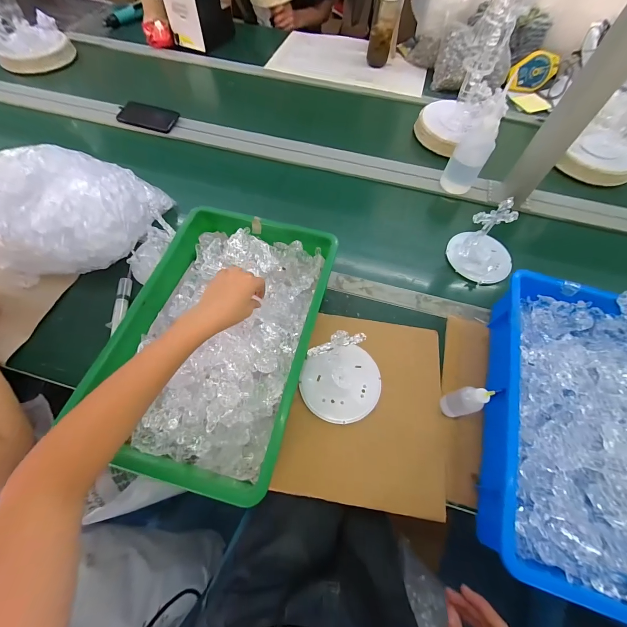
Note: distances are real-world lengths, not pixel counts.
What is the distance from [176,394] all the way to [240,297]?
16.8 cm

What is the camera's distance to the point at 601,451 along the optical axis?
0.356 meters

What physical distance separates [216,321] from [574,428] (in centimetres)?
48.7

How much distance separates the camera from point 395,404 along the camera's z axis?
18.68 inches

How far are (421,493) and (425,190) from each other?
0.683m

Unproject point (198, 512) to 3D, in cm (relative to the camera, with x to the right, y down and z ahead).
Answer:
(-35.4, 60.9, 89.7)

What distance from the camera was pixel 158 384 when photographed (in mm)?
321

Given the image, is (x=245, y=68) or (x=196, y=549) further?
(x=245, y=68)

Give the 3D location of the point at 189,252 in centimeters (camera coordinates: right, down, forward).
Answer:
(-22.7, -11.1, 53.6)

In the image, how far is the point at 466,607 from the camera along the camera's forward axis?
0.339 m

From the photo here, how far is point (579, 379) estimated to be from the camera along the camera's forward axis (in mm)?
408

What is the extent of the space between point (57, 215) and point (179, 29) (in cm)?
89.7

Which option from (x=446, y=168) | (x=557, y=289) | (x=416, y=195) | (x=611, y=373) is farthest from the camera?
(x=416, y=195)

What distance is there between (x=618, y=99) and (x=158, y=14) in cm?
135.3

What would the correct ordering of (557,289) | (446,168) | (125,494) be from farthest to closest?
1. (446,168)
2. (125,494)
3. (557,289)

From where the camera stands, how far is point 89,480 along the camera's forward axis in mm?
265

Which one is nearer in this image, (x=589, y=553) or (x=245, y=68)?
(x=589, y=553)

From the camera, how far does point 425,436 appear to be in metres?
0.449

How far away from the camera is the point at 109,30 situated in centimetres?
104.1

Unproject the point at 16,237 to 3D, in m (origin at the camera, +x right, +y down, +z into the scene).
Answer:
(-0.482, -0.124, 0.476)

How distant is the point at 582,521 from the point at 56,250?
822mm

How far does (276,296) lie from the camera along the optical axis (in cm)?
50.1
